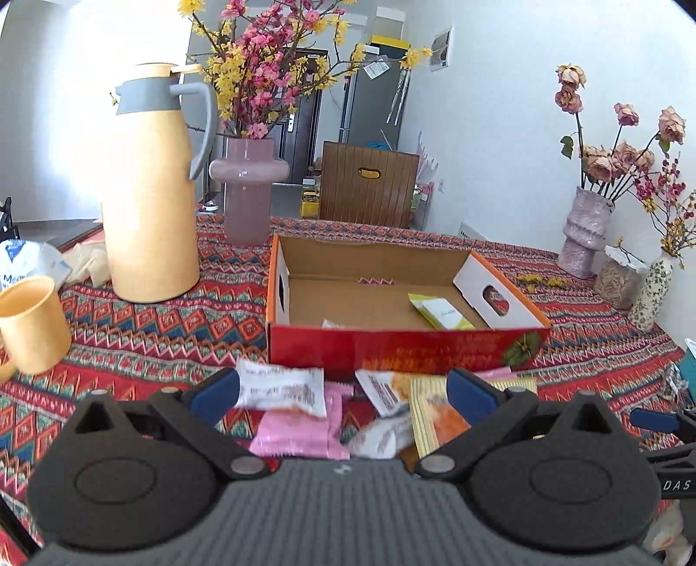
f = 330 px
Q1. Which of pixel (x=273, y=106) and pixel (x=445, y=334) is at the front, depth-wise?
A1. pixel (x=445, y=334)

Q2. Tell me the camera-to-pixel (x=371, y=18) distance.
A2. 2919 millimetres

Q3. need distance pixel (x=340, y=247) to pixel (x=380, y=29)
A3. 3889 millimetres

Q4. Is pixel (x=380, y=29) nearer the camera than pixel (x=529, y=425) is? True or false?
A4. false

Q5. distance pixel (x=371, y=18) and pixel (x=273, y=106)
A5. 3882 millimetres

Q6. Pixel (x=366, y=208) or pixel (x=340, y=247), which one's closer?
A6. pixel (x=340, y=247)

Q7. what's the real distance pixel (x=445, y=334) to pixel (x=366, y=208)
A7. 1097 millimetres

